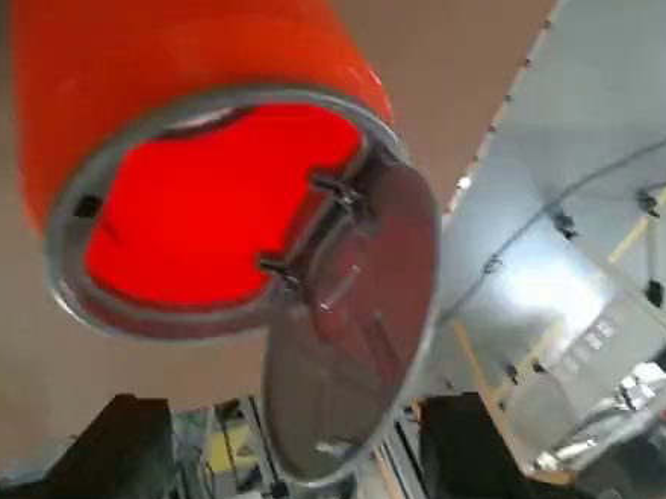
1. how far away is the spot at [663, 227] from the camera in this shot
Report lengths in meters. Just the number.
2.724
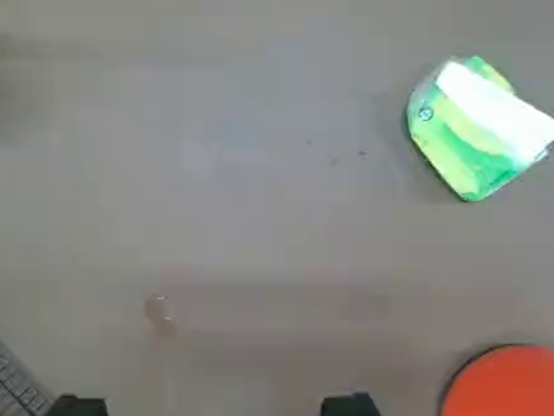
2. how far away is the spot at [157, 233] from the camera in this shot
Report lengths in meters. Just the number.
0.583
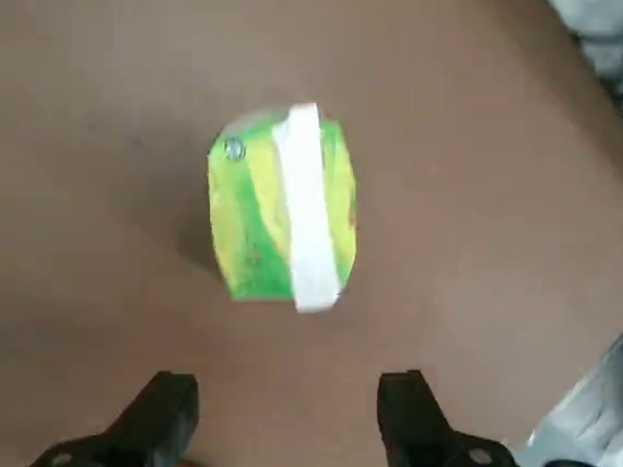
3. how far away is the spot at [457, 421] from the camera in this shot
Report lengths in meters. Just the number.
0.471
